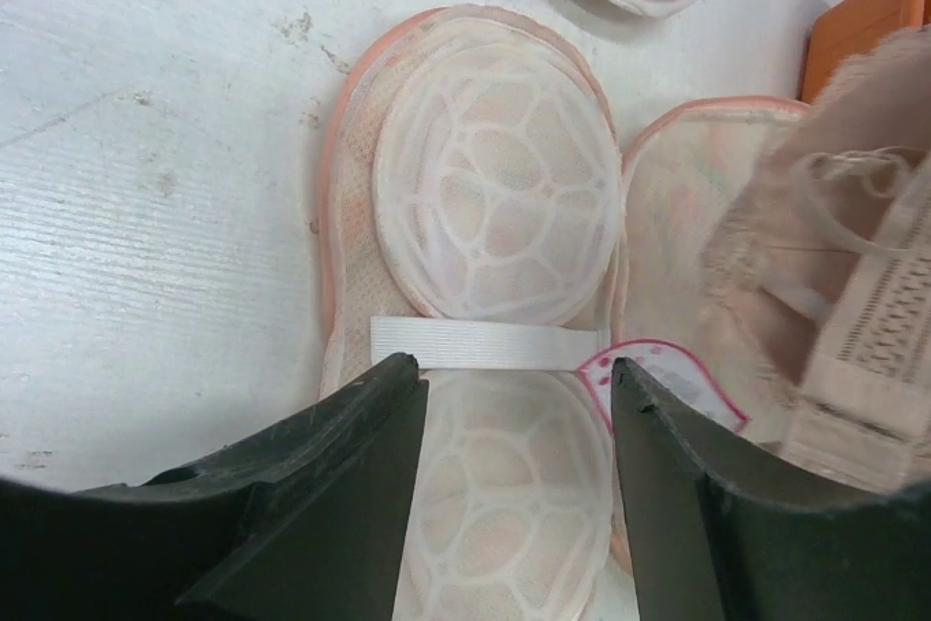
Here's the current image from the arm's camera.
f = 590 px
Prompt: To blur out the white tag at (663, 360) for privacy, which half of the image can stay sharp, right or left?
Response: left

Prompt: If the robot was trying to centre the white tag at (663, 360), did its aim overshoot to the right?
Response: no

